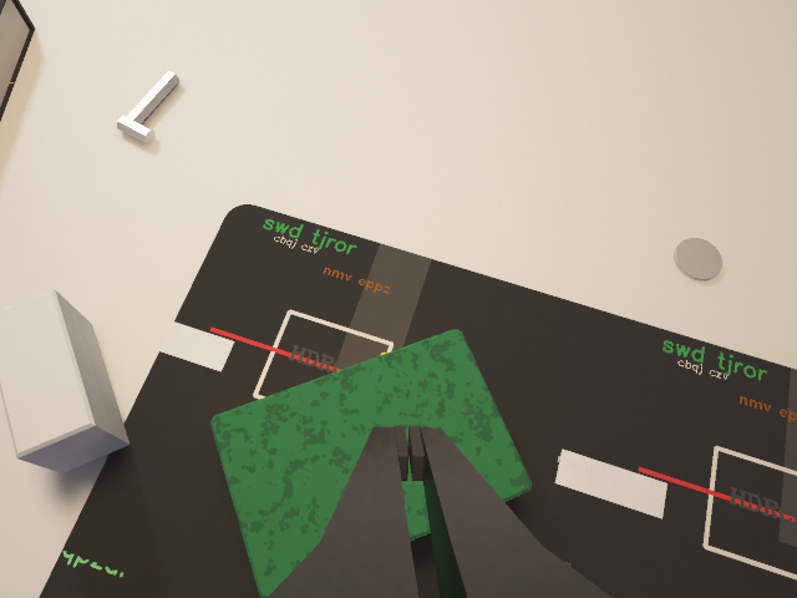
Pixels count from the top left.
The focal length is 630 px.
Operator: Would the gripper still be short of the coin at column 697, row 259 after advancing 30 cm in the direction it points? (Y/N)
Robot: N
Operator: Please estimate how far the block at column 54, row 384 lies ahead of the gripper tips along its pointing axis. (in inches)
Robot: 3.0 in
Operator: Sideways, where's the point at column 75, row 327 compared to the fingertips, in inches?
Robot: left: 4.7 in
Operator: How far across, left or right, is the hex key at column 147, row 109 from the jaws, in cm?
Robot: left: 11.6 cm
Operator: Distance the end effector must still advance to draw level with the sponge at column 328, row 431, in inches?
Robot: 3.1 in
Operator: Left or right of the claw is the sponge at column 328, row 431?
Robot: left
